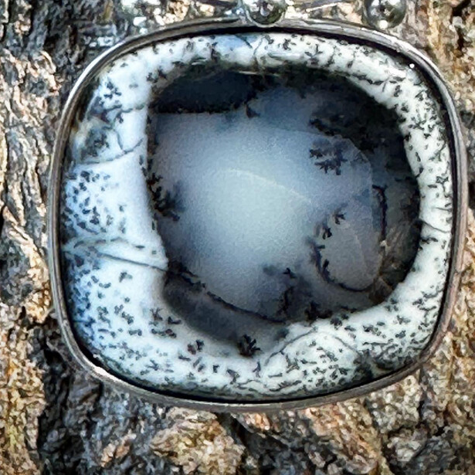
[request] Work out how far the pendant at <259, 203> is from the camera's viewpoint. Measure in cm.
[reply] 13.8
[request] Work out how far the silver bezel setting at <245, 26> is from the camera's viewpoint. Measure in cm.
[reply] 13.6
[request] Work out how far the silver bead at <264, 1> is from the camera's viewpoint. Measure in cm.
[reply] 13.4
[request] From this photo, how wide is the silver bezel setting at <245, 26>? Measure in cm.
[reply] 3.5
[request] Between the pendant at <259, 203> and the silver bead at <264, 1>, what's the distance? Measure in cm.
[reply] 1.7
